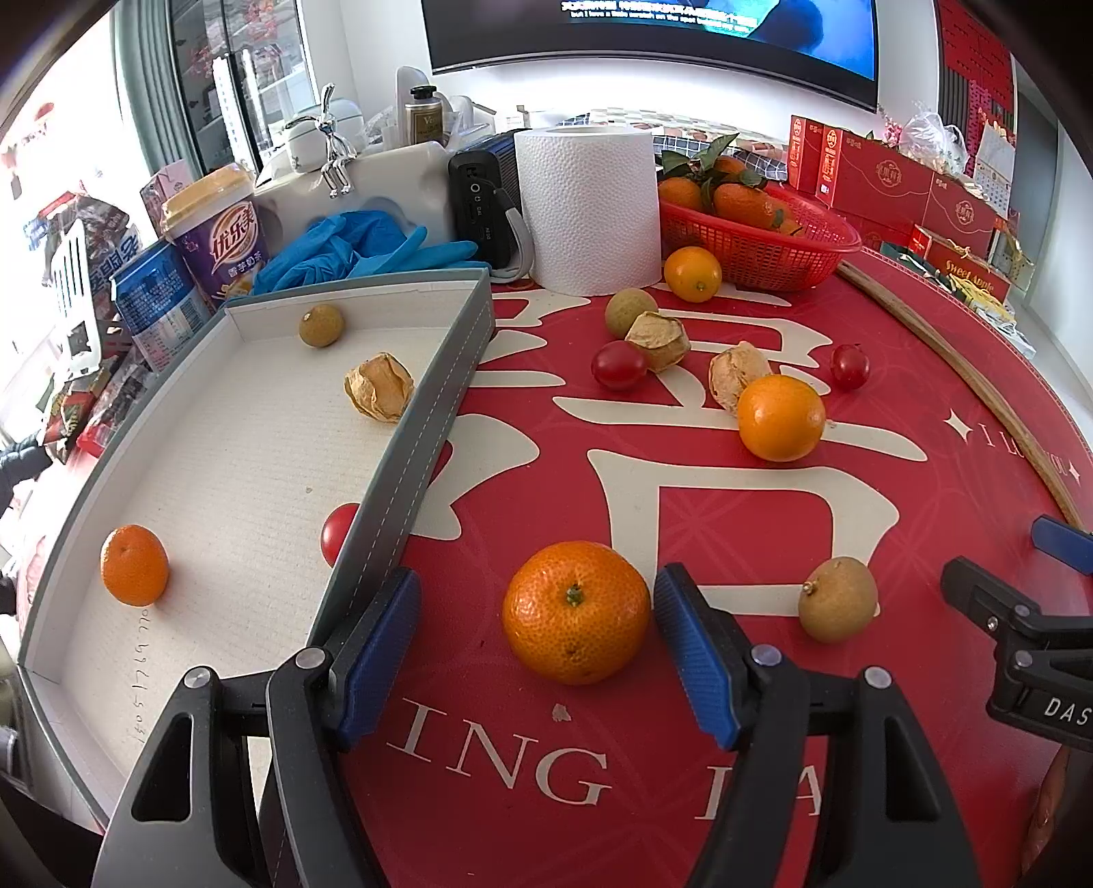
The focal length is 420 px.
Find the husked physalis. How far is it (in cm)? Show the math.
Position in the image: (380, 386)
Endpoints: (358, 411), (403, 366)
Apparent size = sqrt((403 - 358)^2 + (411 - 366)^2) = 64 px
Physical size ≈ 2.6 cm
Distance from the camera = focal length * physical size / apparent size = 420 * 2.6 / 64 = 17.1 cm
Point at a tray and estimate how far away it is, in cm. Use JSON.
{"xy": [438, 417], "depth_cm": 15.4}
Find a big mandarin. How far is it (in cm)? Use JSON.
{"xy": [576, 612], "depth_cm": 9.3}
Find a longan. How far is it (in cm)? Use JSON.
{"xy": [322, 325], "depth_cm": 20.9}
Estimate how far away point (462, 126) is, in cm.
23.7
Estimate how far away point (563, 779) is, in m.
0.089
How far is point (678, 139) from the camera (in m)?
1.055
